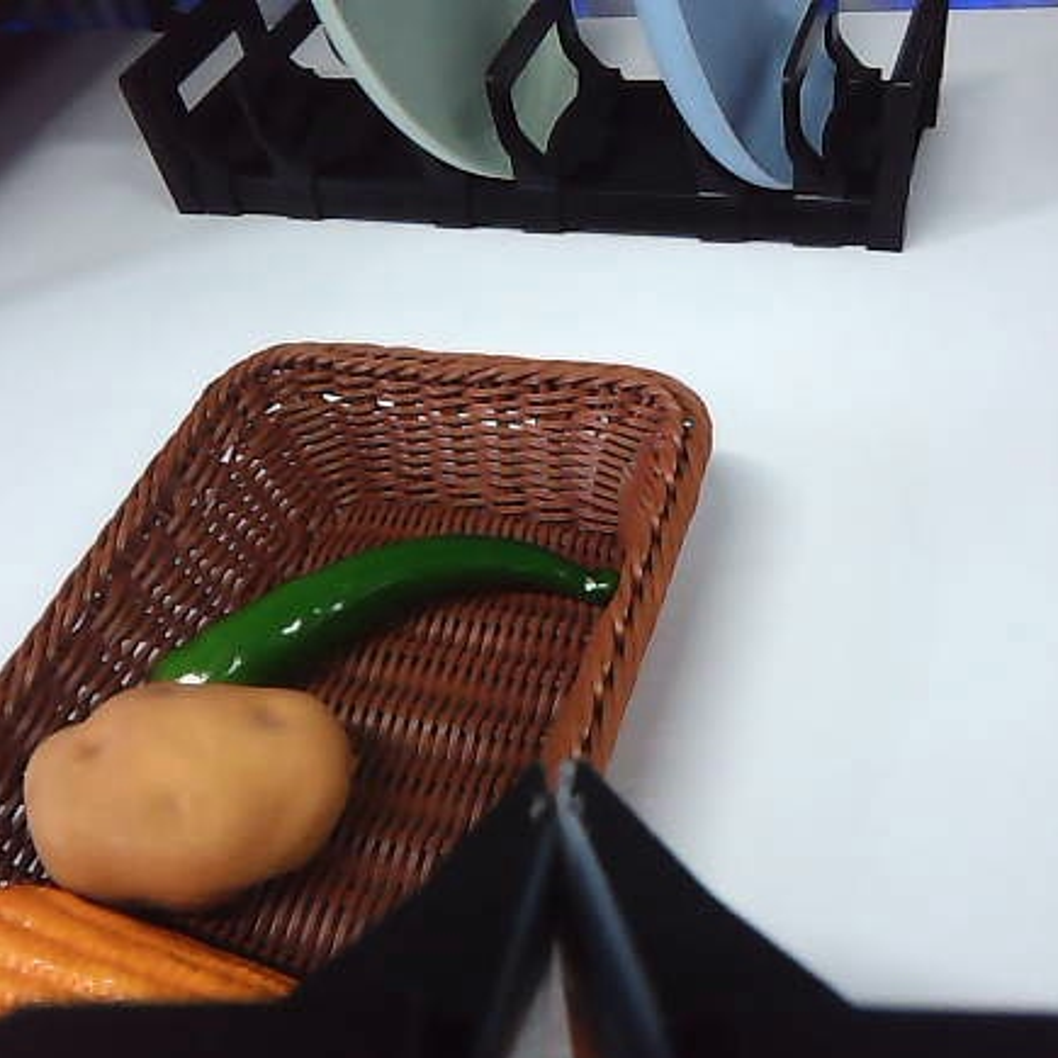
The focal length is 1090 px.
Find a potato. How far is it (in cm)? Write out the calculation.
Pixel: (190, 791)
Edge pixels: (25, 796), (346, 796)
Apparent span = 346 − 25 = 321 px
True span ≈ 9.1 cm
Depth = focal length × true span / apparent span = 1090 × 9.1 / 321 = 30.9 cm
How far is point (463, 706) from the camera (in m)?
0.372
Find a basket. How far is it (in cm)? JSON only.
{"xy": [322, 451], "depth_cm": 44.0}
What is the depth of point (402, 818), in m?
0.349
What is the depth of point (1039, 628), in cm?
37.4
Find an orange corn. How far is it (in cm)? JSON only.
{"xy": [18, 947], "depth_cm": 29.2}
